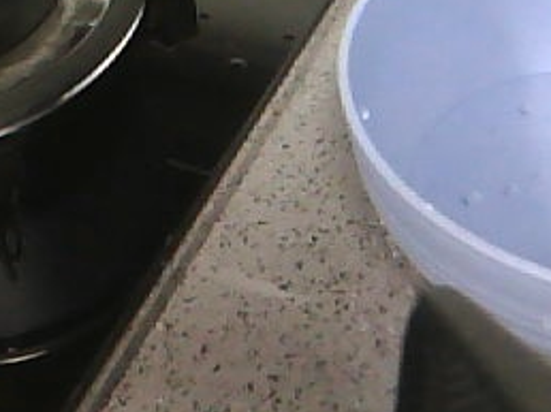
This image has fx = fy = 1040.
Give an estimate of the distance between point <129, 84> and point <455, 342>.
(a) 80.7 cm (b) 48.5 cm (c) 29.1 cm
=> c
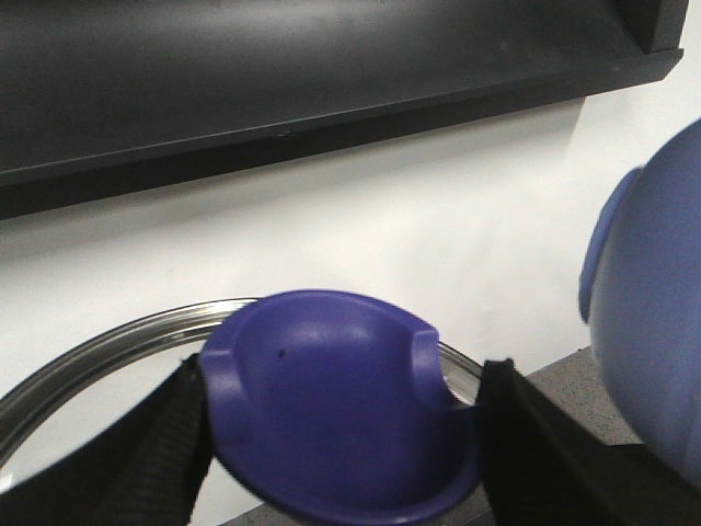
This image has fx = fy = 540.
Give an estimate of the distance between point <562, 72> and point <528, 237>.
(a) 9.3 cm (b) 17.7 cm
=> b
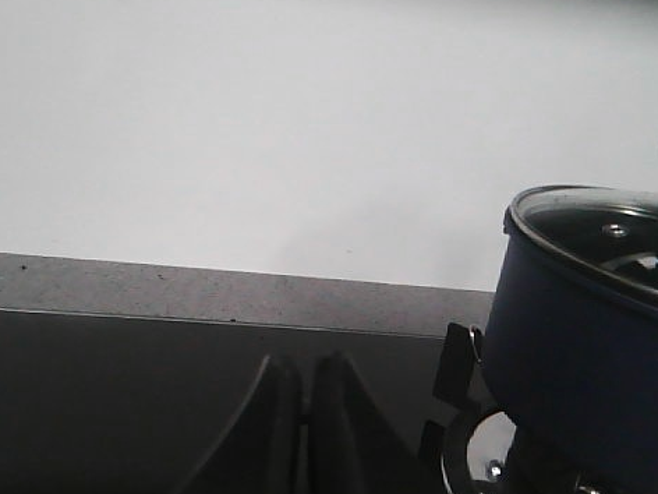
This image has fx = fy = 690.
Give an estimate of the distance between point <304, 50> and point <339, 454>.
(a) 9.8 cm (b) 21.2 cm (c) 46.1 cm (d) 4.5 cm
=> c
